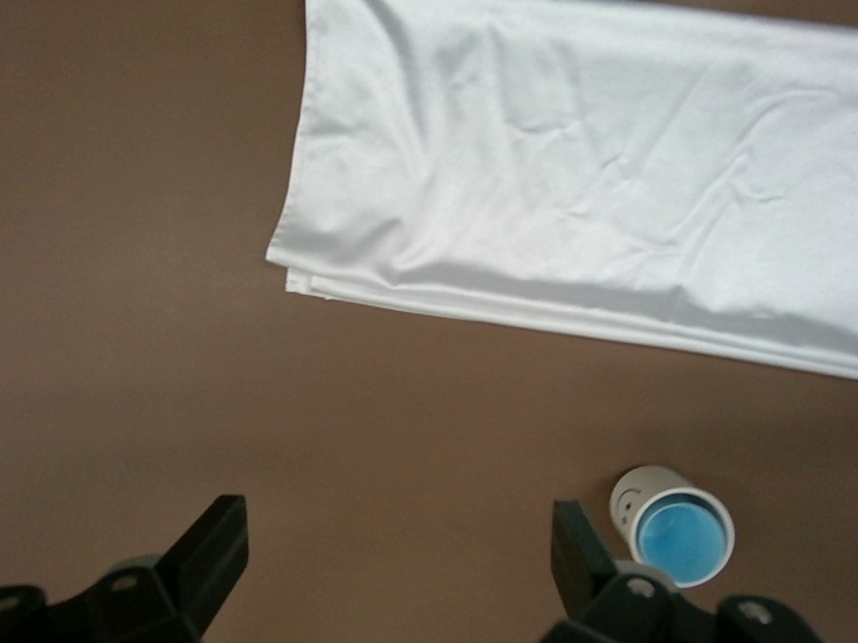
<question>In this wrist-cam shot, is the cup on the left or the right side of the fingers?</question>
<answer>right</answer>
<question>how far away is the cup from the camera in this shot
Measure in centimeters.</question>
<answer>47.5</answer>
